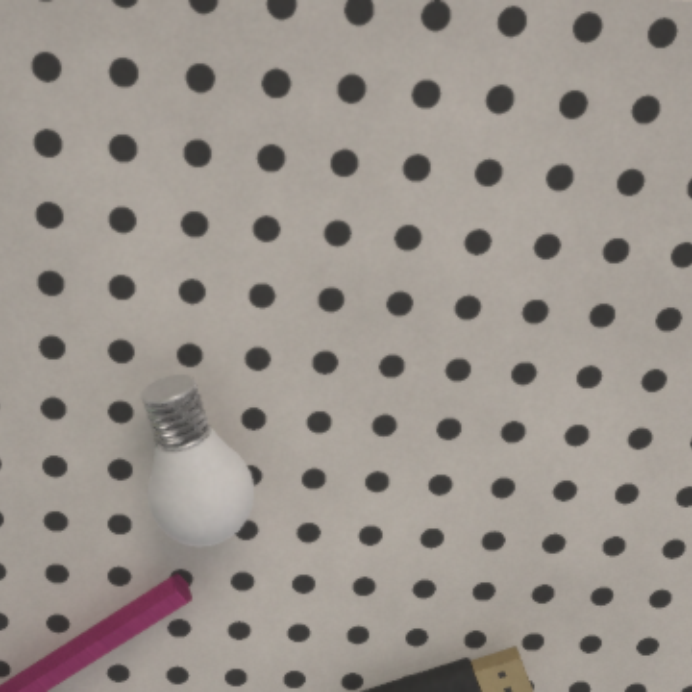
distance camera to the bulb	21 centimetres
the driver bit L/R of the jaws	left
the driver bit ahead of fingertips along the gripper's pointing direction	9 centimetres
tool tip to the point at (47, 400)	13 centimetres
end effector tip to the point at (156, 404) distance	10 centimetres
vertical error from the tool axis to the driver bit, wrist view	11 centimetres down
the bulb lateral offset from the fingertips	2 centimetres left
